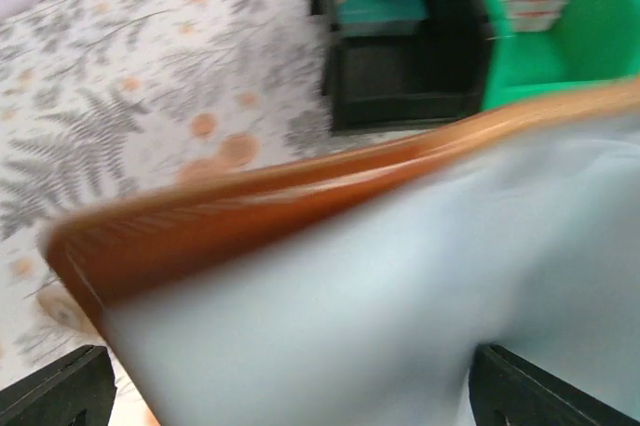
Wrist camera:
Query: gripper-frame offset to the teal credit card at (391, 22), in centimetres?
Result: right by 9.1 centimetres; up by 8.2 centimetres; forward by 33.8 centimetres
